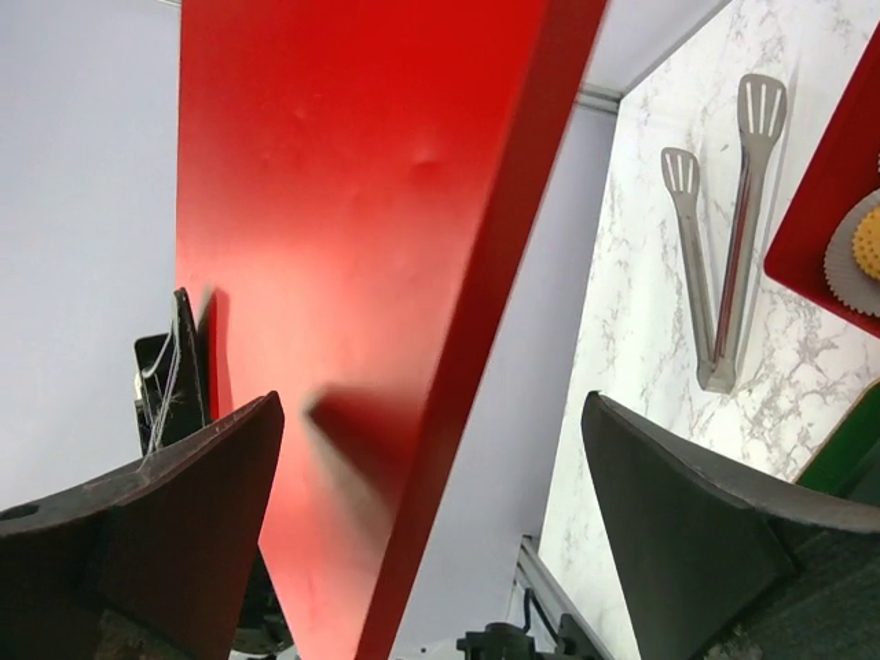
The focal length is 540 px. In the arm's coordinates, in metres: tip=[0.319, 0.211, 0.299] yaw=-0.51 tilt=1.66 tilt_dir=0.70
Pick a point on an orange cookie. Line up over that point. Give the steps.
Orange cookie: at (866, 239)
Going straight down, the gripper lands at: (430, 406)
Error right in the picture ≈ 0.053 m
Error up in the picture ≈ 0.189 m
Picture right, in the arm's axes = (cos(yaw), sin(yaw)) = (cos(-0.51), sin(-0.51)) = (0.873, -0.488)
Picture up, in the arm's axes = (-sin(yaw), cos(yaw)) = (0.488, 0.873)
Move = error right * picture right + error up * picture up = 0.053 * (0.873, -0.488) + 0.189 * (0.488, 0.873) = (0.139, 0.139) m
New position = tip + move = (0.319, 0.211) + (0.139, 0.139) = (0.458, 0.350) m
Length of the move = sqrt(0.139^2 + 0.139^2) = 0.197 m
Lined up to begin with (within 0.02 m)? 0.197 >= 0.02, so no
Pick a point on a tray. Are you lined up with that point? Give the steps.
Tray: at (842, 172)
Going straight down, the gripper lands at: (430, 406)
Error right in the picture ≈ 0.084 m
Error up in the picture ≈ 0.211 m
Picture right, in the arm's axes = (cos(yaw), sin(yaw)) = (cos(-0.51), sin(-0.51)) = (0.873, -0.488)
Picture up, in the arm's axes = (-sin(yaw), cos(yaw)) = (0.488, 0.873)
Move = error right * picture right + error up * picture up = 0.084 * (0.873, -0.488) + 0.211 * (0.488, 0.873) = (0.176, 0.143) m
New position = tip + move = (0.319, 0.211) + (0.176, 0.143) = (0.495, 0.354) m
Length of the move = sqrt(0.176^2 + 0.143^2) = 0.227 m
Lined up (within 0.02 m)? 0.227 >= 0.02, so no
